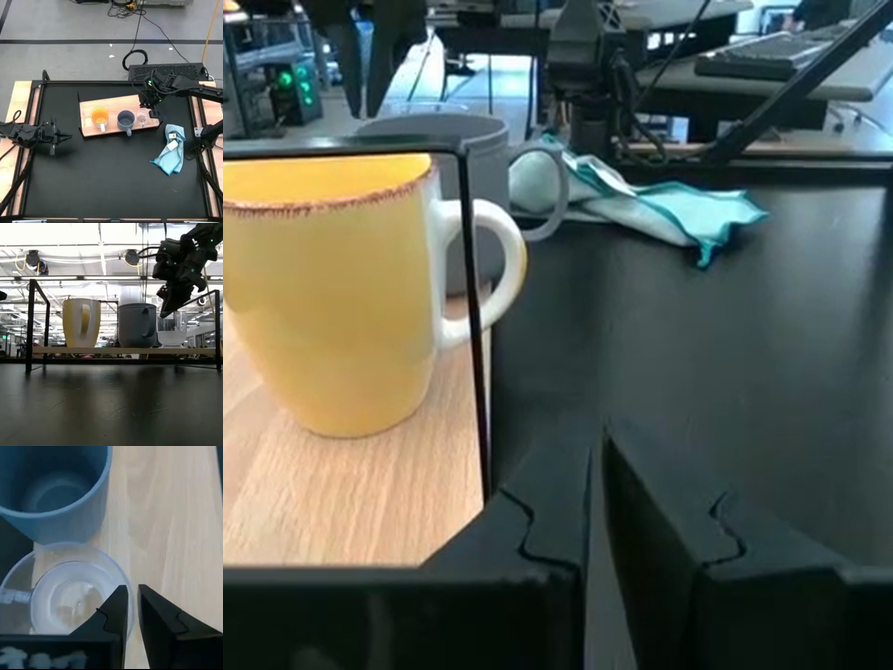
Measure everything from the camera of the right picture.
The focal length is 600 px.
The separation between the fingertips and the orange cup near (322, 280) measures 0.127 metres.
